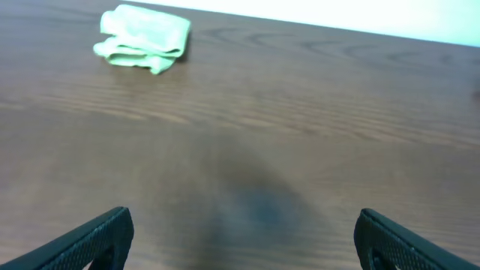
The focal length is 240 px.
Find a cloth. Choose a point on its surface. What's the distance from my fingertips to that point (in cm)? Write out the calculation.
Where the fingertips would meet: pixel (239, 221), depth ≈ 9.5 cm
Cloth: pixel (145, 44), depth ≈ 37.4 cm
Ahead = object depth - fingertip depth = 37.4 - 9.5 = 27.9 cm
Right of the fingertips ≈ -14.8 cm
Down from the fingertips ≈ -17.4 cm
Distance = √(ahead² + right² + down²) = √(27.9² + (-14.8)² + (-17.4)²) = 36.1 cm
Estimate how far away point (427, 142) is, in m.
0.376
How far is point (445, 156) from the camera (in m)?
0.361
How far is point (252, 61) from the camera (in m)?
0.452
